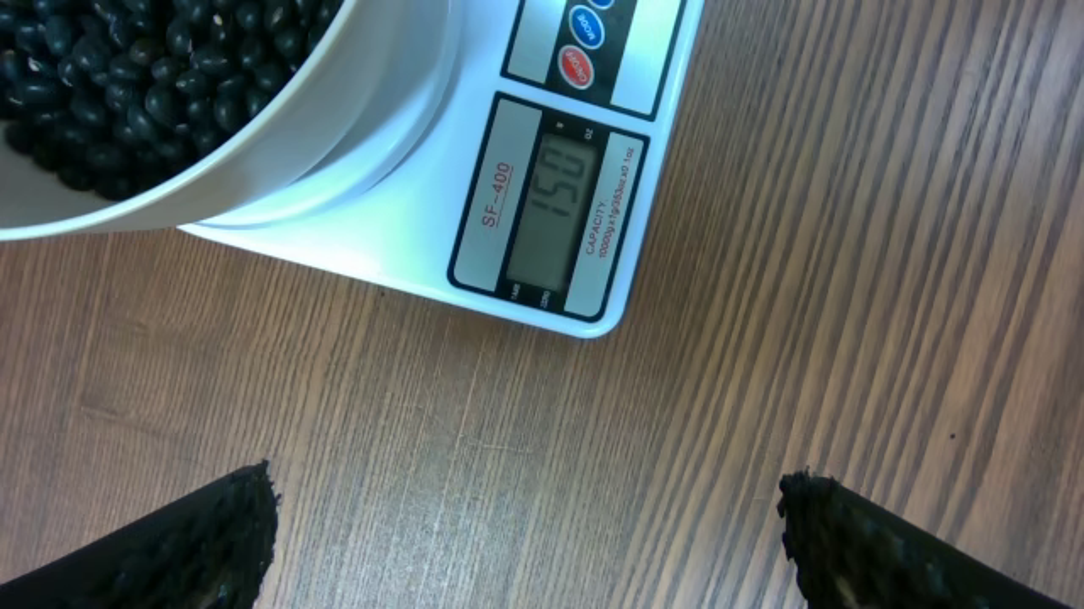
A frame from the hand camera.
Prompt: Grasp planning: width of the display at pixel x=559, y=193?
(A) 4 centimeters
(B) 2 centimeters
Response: B

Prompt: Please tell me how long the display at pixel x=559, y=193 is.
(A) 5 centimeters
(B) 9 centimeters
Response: A

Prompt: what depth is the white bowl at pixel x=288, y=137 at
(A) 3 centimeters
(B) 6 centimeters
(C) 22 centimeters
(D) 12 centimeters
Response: D

